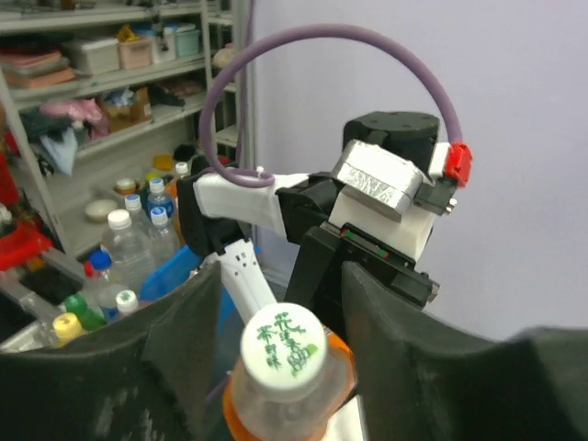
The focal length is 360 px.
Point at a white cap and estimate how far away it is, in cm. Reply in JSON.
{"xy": [285, 348], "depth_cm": 10.8}
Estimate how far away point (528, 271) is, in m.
0.596
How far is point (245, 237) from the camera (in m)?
0.560
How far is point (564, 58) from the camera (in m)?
0.444
